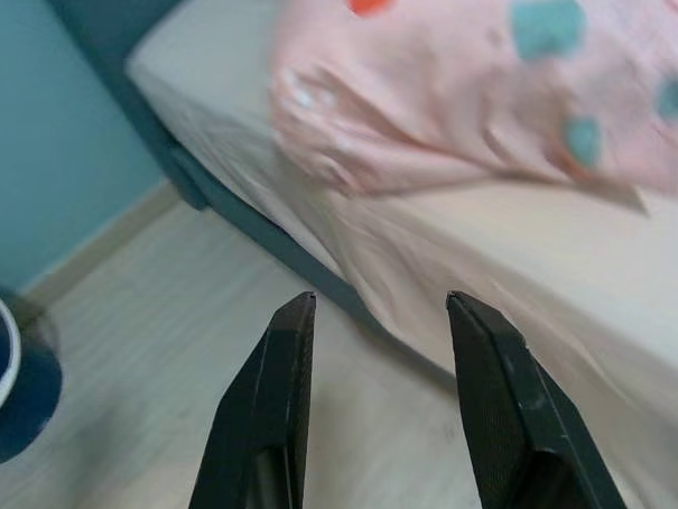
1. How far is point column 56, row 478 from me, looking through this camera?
81.3 cm
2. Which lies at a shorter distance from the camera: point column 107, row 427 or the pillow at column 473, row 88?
The pillow at column 473, row 88
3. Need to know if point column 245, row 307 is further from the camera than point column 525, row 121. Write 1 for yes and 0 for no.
1
